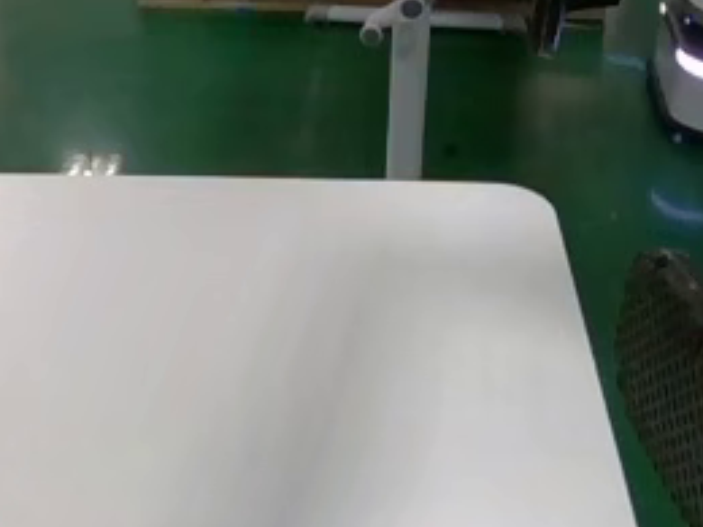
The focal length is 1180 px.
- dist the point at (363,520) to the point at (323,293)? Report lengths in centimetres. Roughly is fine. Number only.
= 22
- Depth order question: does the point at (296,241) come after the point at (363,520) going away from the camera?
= Yes
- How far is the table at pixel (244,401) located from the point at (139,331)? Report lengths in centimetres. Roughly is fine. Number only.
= 10
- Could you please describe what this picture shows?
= The picture shows a bare white tabletop with a rounded corner above a shiny green floor, with a pale post beyond it and a dark, mesh-patterned object to the right.
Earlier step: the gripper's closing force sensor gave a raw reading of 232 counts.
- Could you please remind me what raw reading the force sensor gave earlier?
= The force sensor gave a raw reading of 232 counts.
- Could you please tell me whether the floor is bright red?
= No, the floor is green.
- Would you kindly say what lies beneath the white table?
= The green floor is under the white table.
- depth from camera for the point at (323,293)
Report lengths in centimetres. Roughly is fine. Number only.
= 87
